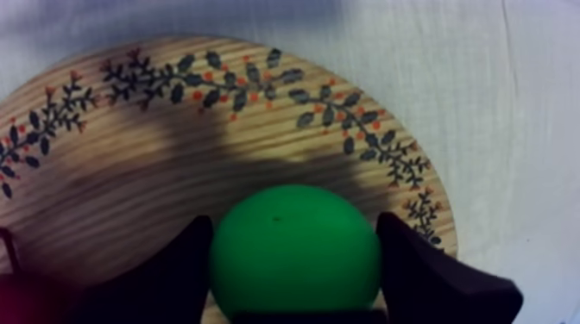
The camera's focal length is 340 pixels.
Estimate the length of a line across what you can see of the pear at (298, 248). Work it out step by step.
Physical span: about 6.4 cm
Endpoints: (210, 255), (379, 243)
Apparent span = sqrt((379 - 210)^2 + (255 - 243)^2) = 169 px
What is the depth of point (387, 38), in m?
0.158
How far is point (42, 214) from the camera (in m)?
0.128
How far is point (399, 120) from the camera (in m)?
0.168
